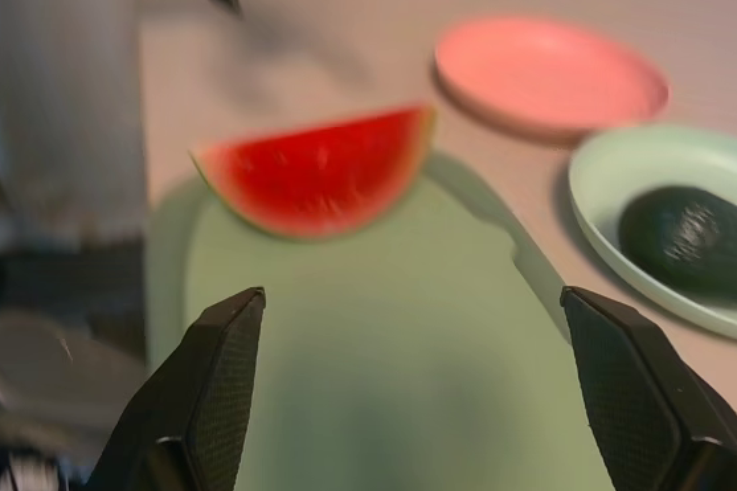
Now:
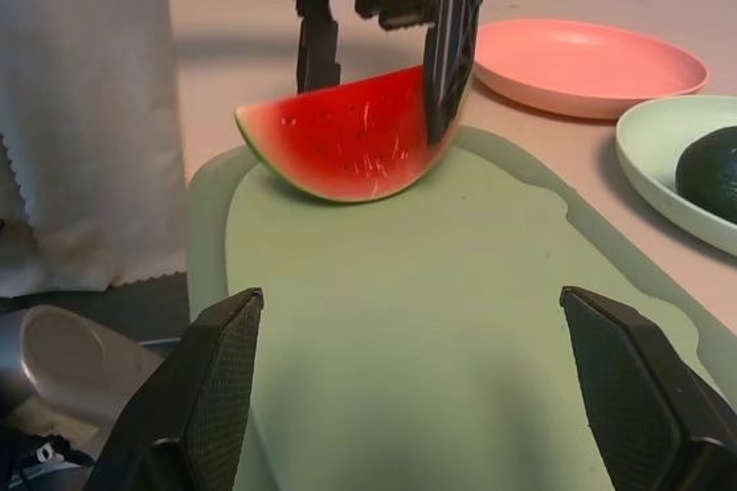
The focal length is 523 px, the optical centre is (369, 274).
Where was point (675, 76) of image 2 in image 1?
[637, 95]
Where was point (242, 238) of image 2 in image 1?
[201, 280]
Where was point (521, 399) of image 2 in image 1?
[447, 461]
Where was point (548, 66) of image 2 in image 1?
[516, 77]
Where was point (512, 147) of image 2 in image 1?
[469, 178]
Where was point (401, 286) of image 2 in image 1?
[349, 338]
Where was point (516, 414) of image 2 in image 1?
[440, 477]
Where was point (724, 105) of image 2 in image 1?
[677, 137]
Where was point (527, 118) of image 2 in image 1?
[488, 141]
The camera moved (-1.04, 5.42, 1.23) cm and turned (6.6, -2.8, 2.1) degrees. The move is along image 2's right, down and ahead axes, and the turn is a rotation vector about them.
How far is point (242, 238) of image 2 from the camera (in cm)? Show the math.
Same point in image 1: (201, 280)
Lens distortion: small
Without the rotation = (201, 280) rotated by (-6.6, 2.8, -2.1) degrees = (229, 346)
Shift in y = 346 - 238 = 108 px
Pixels from centre = 346 - 274 = 72 px
Depth = (focal length × move down - pixels from centre × move ahead) / shift = (523 × 5.42 - 72 × 1.23) / 108 = (2834.66 - 88.56) / 108 = 2746.1 / 108 = 25.4 cm
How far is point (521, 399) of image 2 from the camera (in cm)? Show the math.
Same point in image 1: (447, 461)
Lens distortion: small
Without the rotation = (447, 461) rotated by (-6.6, 2.8, -2.1) degrees = (486, 531)
Shift in y = 531 - 399 = 132 px
Pixels from centre = 531 - 274 = 257 px
Depth = (focal length × move down - pixels from centre × move ahead) / shift = (523 × 5.42 - 257 × 1.23) / 132 = (2834.66 - 316.11) / 132 = 2518.55 / 132 = 19.1 cm
